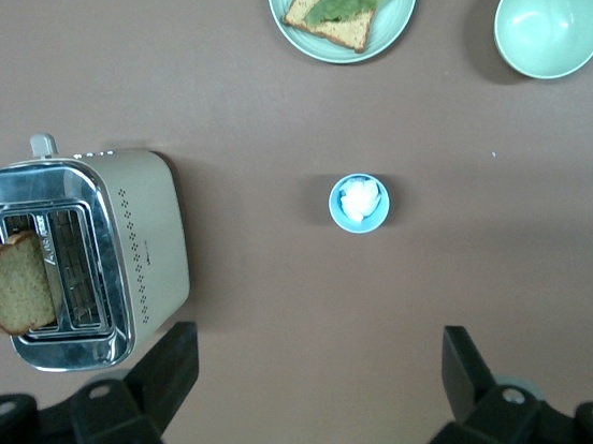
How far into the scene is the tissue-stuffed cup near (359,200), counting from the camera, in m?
0.588 metres
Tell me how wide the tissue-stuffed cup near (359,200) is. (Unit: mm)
84 millimetres
